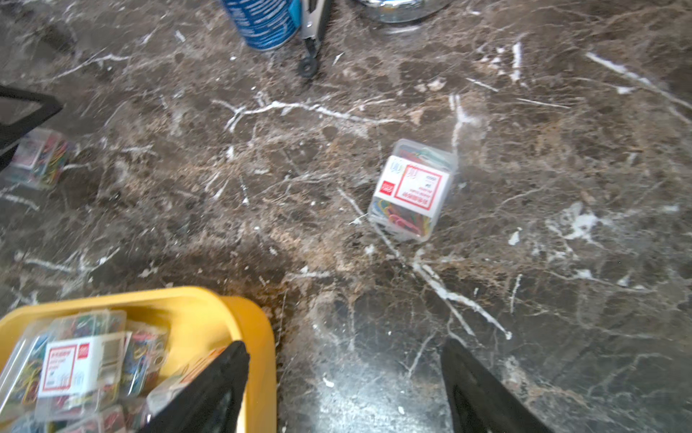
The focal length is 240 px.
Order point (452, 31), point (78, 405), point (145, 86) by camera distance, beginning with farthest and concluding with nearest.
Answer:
1. point (145, 86)
2. point (452, 31)
3. point (78, 405)

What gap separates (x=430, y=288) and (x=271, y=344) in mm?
135

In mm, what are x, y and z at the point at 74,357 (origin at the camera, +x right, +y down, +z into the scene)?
(-209, 102, 186)

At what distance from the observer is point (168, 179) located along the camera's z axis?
0.911 feet

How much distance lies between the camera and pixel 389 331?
7.63 inches

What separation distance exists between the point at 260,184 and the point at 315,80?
0.121 meters

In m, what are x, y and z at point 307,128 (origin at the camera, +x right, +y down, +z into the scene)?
(-0.039, -0.085, 0.253)

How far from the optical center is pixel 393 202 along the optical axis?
191 mm

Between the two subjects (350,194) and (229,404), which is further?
(350,194)

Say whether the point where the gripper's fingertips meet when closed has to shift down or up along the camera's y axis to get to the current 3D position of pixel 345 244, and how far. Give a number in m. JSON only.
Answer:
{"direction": "up", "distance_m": 0.027}

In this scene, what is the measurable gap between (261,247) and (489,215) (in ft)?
0.669

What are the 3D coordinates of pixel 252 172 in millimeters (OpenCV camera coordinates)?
(-97, -42, 255)

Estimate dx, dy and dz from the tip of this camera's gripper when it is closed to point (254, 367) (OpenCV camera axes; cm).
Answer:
(-6.1, 4.5, 6.7)

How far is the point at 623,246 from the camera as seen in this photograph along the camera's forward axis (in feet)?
0.570

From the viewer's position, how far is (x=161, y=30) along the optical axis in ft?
1.124

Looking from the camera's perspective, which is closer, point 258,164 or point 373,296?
point 373,296

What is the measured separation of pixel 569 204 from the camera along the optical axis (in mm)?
187

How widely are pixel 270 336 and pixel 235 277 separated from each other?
68 millimetres

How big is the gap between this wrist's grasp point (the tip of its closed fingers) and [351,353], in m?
0.114

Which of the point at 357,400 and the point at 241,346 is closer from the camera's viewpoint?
the point at 241,346

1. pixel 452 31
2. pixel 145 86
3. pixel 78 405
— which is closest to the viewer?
pixel 78 405

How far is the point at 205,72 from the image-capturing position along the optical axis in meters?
0.305

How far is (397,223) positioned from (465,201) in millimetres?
63

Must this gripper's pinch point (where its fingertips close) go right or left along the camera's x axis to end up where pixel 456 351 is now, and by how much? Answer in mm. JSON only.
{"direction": "right", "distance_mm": 38}

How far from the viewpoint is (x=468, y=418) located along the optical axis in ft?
0.259

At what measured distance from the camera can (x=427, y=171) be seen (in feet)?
0.625

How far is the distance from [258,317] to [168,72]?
327mm
